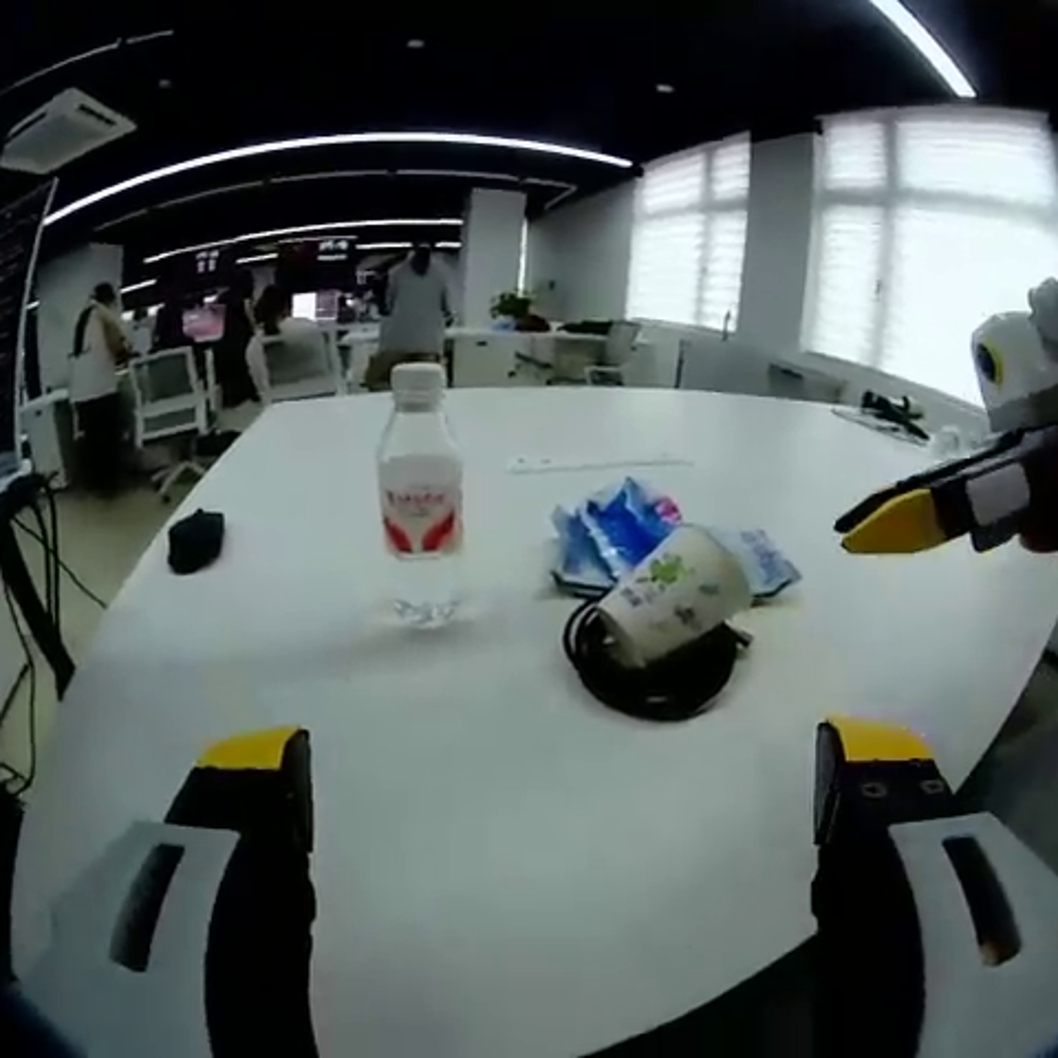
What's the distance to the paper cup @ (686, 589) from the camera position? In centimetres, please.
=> 26.4 cm
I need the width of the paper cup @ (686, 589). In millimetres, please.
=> 56 mm
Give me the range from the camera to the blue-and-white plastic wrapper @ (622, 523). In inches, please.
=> 16.6 in
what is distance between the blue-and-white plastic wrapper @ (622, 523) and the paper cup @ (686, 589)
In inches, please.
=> 6.5 in
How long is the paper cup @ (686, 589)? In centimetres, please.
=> 8.6 cm
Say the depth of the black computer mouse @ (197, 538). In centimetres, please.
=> 34.0 cm
